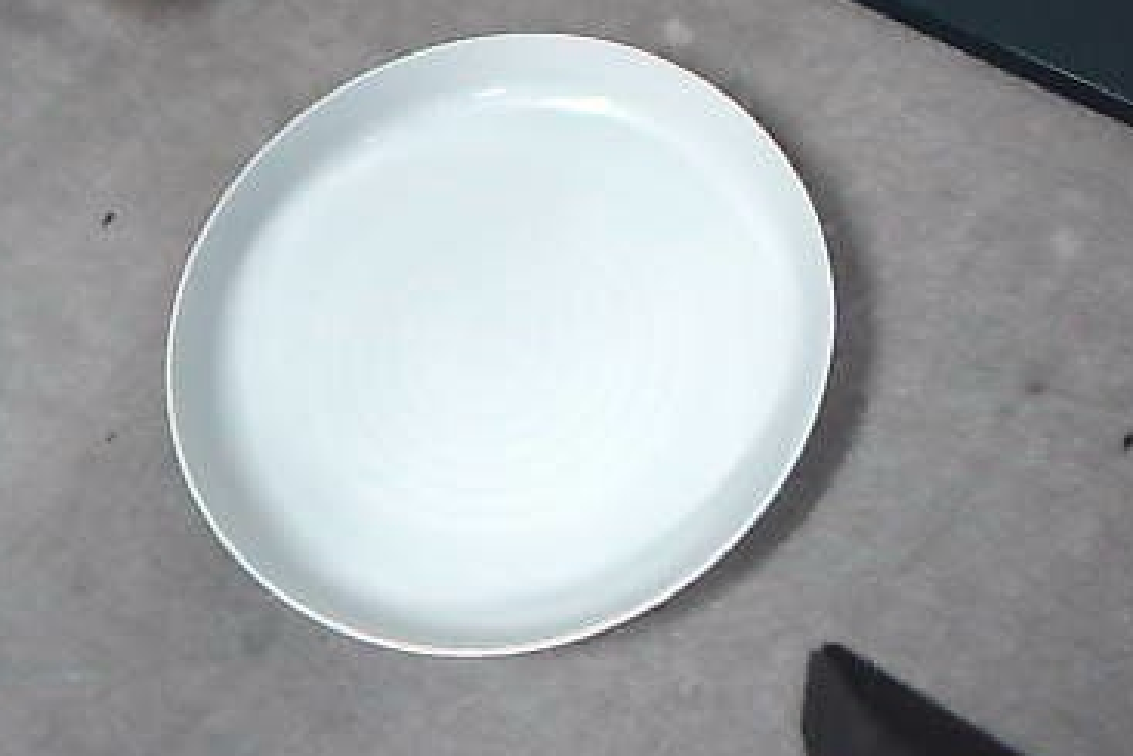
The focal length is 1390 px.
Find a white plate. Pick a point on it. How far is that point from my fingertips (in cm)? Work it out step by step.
Where the fingertips would meet: pixel (394, 693), depth ≈ 12.3 cm
White plate: pixel (498, 347), depth ≈ 39.2 cm
Forward = object depth − fingertip depth = 39.2 − 12.3 = 26.9 cm
Right of the fingertips ≈ 3.2 cm
Down from the fingertips ≈ -3.3 cm
Straight-line distance = √(forward² + right² + down²) = √(26.9² + 3.2² + (-3.3)²) = 27.3 cm
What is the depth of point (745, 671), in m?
0.34
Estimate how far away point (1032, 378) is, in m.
0.35
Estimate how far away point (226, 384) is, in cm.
40.8
